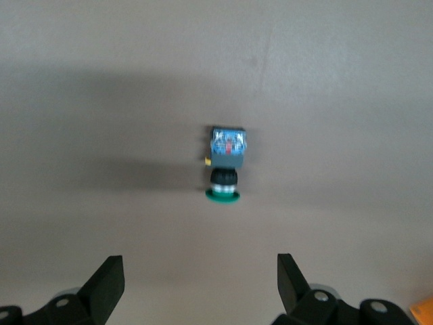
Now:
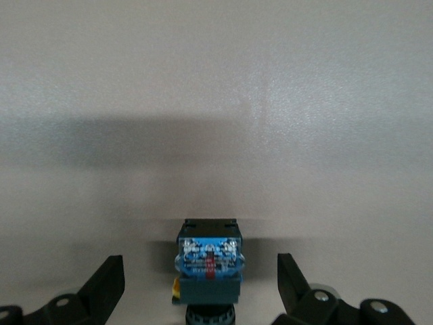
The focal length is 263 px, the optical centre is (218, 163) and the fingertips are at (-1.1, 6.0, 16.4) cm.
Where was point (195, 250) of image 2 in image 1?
[222, 137]
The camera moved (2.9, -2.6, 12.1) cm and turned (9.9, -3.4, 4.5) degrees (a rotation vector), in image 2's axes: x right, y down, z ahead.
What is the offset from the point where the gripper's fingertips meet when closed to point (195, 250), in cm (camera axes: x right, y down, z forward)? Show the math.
In image 1: (222, 137)
Lens distortion: small
With the camera's turn undone = (222, 137) rotated by (-9.9, 3.4, -4.5) degrees = (237, 182)
Disparity in y = 182 − 250 = -68 px
Pixels from centre = 182 − 163 = 19 px
Depth = (focal length × move down − pixels from centre × move ahead) / disparity = (263 × (-2.6) − 19 × 12.1) / (-68) = (-683.8 − 229.9) / (-68) = -913.7 / (-68) = 13.4 cm
Right of the camera = (x − centre x) × depth / focal length = (195 − 218) × 13.4 / 263 = -1.2 cm
Down from the camera = (y − centre y) × depth / focal length = (250 − 163) × 13.4 / 263 = 4.4 cm
From the fingertips = (right, down, depth) − fingertips = (-1.2, 4.4, 13.4) − (-1.1, 6.0, 16.4) = (-0.1, -1.6, -3.0) cm
Between the fingers? no
